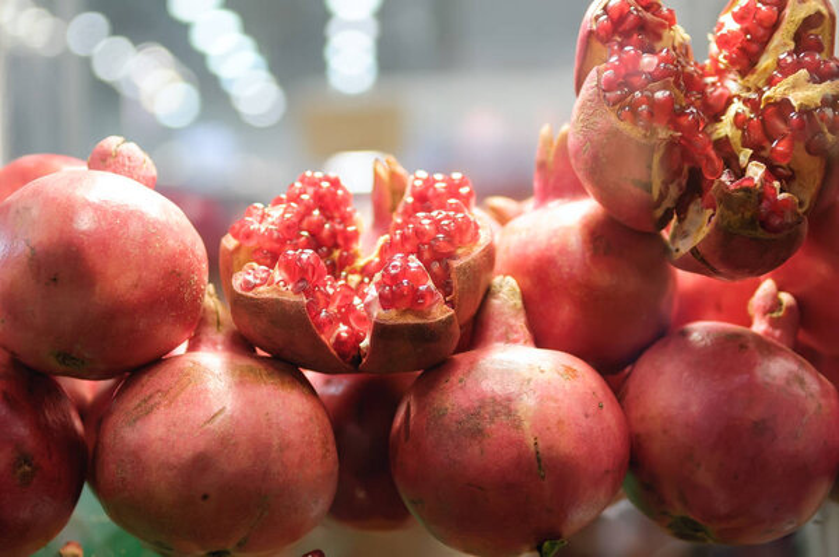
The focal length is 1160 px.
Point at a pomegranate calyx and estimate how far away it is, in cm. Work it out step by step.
Position in the image: (502, 316)
Opposite edges: (499, 343), (506, 276)
Size in pixels = √((506 - 499)² + (343 - 276)²) = 67 px
Physical size ≈ 2.7 cm
Distance = focal length · physical size / size in pixels = 1160 · 2.7 / 67 = 46.7 cm
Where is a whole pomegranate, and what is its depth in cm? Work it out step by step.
Position in the image: (351, 290)
Opposite edges: (225, 287), (491, 259)
Size in pixels = √((491 - 225)² + (287 - 259)²) = 267 px
Physical size ≈ 10.1 cm
Distance = focal length · physical size / size in pixels = 1160 · 10.1 / 267 = 43.9 cm
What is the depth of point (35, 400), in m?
0.42
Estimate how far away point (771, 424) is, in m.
0.43
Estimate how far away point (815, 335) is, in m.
0.48
